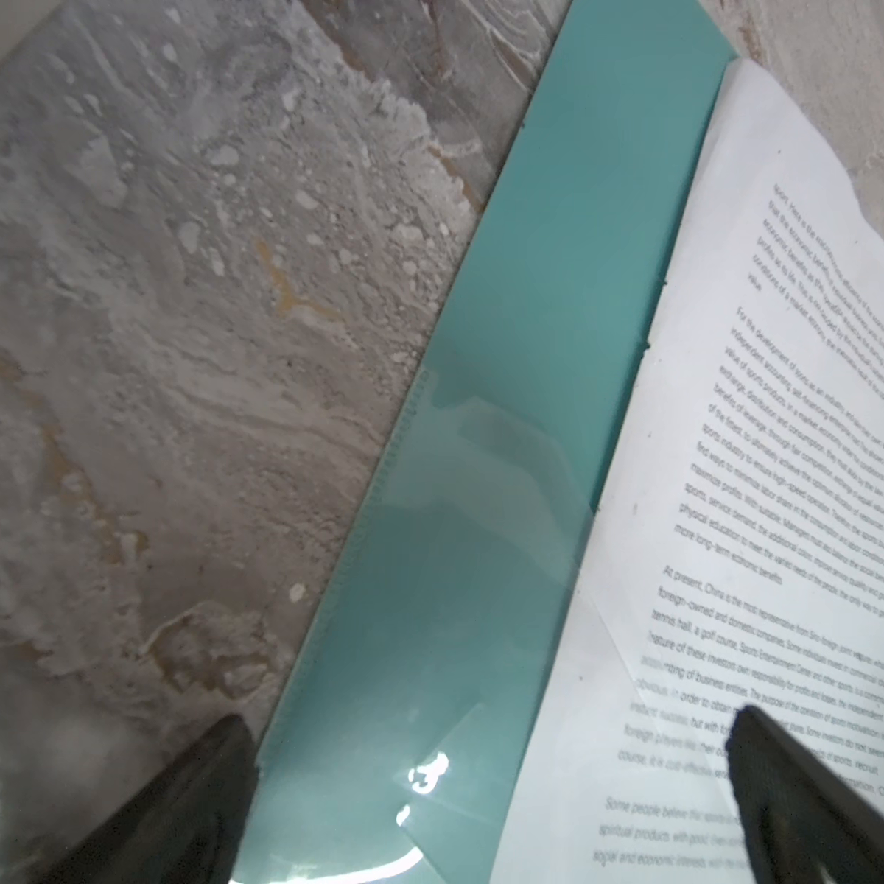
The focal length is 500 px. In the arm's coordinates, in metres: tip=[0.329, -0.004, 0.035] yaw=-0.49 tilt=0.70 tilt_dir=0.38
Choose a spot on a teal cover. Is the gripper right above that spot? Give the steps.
Teal cover: at (402, 723)
Going straight down, the gripper lands at: (433, 688)
Offset right in the picture ≈ -0.008 m
Offset up in the picture ≈ -0.006 m
Picture right, in the arm's axes = (cos(yaw), sin(yaw)) = (cos(-0.49), sin(-0.49)) = (0.882, -0.471)
Picture up, in the arm's axes = (-sin(yaw), cos(yaw)) = (0.471, 0.882)
Move = offset right × picture right + offset up × picture up = -0.008 × (0.882, -0.471) + (-0.006) × (0.471, 0.882) = (-0.010, -0.002) m
Target = tip + move = (0.329, -0.004) + (-0.010, -0.002) = (0.319, -0.006) m
Distance to move = √((-0.010)² + (-0.002)²) = 0.010 m
Lined up (within 0.02 m)? 0.010 < 0.02, so yes
